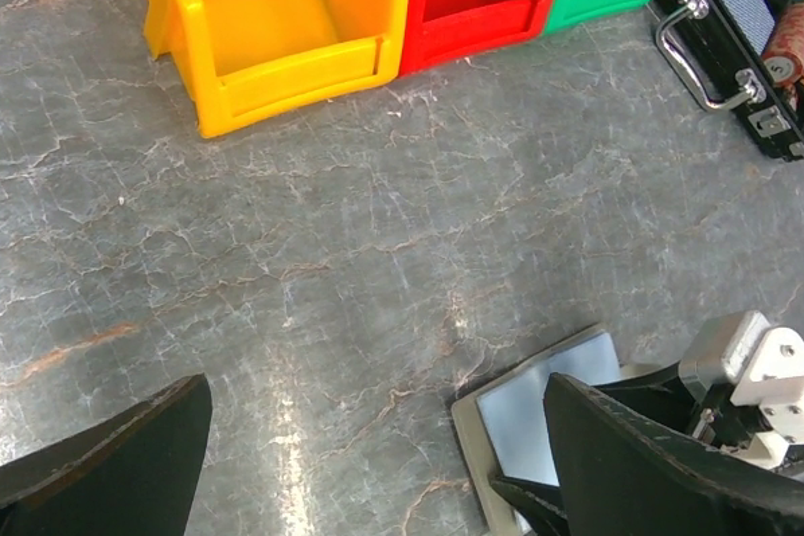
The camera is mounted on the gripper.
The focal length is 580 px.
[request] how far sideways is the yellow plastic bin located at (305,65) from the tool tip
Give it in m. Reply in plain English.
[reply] The arm's lateral step to align the jaws with the yellow plastic bin located at (305,65) is 0.037 m left.
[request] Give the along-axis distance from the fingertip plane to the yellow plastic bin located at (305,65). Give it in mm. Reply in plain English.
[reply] Looking down the gripper's axis, the fingertips are behind the yellow plastic bin located at (305,65) by 203 mm.
